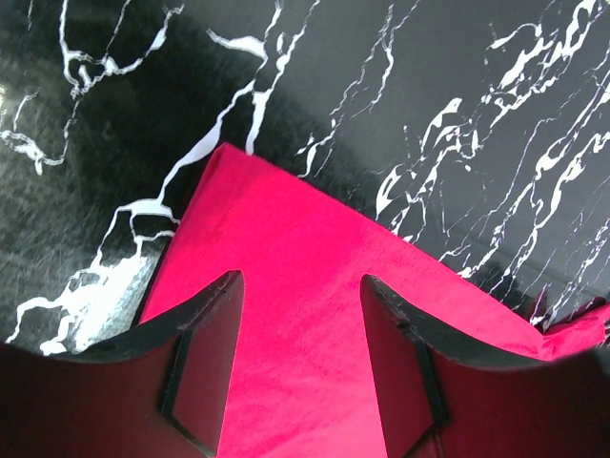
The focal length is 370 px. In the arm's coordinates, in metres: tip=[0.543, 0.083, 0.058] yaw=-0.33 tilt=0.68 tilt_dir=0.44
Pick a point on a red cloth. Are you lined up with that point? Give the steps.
Red cloth: at (303, 400)
Spot straight below the gripper: (262, 243)
Gap right in the image ≈ 0.026 m
Gap up in the image ≈ -0.122 m
Image right, in the arm's axes = (cos(yaw), sin(yaw)) = (cos(-0.33), sin(-0.33)) = (0.946, -0.324)
Image up, in the arm's axes = (-sin(yaw), cos(yaw)) = (0.324, 0.946)
Move = gap right × image right + gap up × image up = 0.026 × (0.946, -0.324) + (-0.122) × (0.324, 0.946) = (-0.015, -0.124) m
Goal = tip + move = (0.543, 0.083) + (-0.015, -0.124) = (0.528, -0.041) m
Length of the move = √((-0.015)² + (-0.124)²) = 0.125 m
Lined up (within 0.02 m)? 0.125 ≥ 0.02, so no
